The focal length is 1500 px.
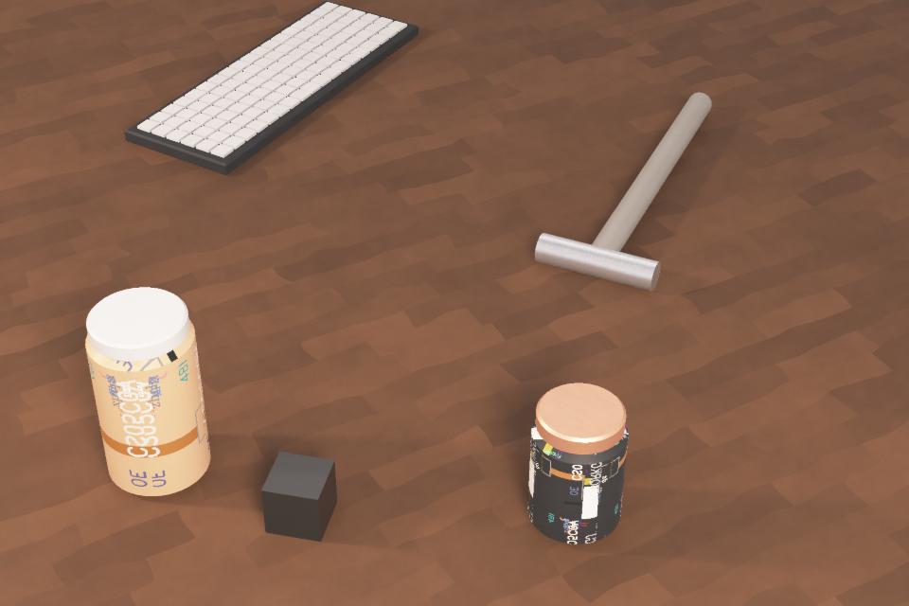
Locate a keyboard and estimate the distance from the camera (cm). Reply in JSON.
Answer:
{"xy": [271, 87], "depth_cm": 159.5}

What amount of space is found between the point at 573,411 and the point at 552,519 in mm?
84

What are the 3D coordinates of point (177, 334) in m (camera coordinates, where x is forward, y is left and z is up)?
(1.050, 0.194, -0.022)

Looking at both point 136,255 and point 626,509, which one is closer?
point 626,509

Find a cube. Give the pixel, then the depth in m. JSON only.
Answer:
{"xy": [299, 496], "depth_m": 1.063}

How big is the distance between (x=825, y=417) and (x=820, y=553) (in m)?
0.152

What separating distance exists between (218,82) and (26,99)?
0.207m

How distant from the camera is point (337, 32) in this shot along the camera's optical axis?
5.584ft

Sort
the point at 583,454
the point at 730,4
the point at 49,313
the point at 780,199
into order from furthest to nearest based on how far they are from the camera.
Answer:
the point at 730,4 → the point at 780,199 → the point at 49,313 → the point at 583,454

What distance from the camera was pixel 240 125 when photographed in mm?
1533

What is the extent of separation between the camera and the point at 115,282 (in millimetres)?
1341

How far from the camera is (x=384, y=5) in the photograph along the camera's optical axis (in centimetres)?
179.5

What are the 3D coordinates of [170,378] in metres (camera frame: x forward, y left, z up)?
(1.058, 0.200, -0.053)

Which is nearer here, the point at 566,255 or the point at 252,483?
the point at 252,483

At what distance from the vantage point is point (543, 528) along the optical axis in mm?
1080

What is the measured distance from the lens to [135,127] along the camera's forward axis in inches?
60.37

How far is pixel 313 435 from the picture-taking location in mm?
1178

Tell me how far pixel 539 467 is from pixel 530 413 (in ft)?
0.491

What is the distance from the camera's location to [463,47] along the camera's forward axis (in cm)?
170.7
